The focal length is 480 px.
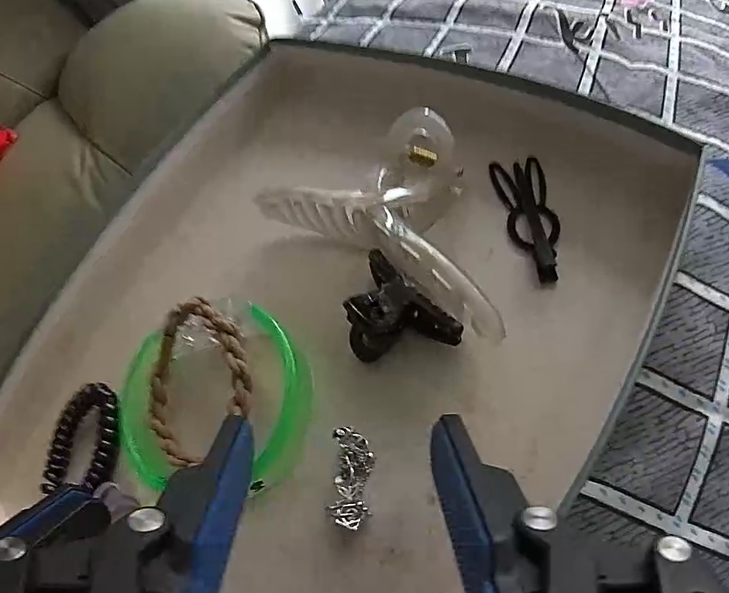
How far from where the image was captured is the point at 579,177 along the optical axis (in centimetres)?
16.6

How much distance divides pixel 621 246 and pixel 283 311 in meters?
0.128

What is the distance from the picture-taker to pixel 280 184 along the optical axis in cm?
21.0

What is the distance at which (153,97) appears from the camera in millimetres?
438

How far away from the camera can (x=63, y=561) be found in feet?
0.219

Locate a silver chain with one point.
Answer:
[348, 486]

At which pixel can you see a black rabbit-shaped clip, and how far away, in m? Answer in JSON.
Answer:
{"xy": [531, 213], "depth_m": 0.166}

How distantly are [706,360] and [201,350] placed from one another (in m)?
0.184

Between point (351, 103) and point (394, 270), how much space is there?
0.334 feet

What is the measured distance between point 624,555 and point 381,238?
0.376 ft

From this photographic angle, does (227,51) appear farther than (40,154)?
No

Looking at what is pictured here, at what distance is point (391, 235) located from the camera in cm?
14.6

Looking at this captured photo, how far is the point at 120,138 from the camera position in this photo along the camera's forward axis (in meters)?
0.438

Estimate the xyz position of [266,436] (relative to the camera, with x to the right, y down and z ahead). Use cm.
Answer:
(-3.3, 4.7, 15.4)

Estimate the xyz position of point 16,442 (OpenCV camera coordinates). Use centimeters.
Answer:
(-17.0, 7.1, 18.0)

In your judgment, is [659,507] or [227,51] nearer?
[659,507]

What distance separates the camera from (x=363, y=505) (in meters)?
0.137

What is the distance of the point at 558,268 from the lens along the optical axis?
0.156 metres

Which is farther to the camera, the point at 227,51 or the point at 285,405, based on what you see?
the point at 227,51
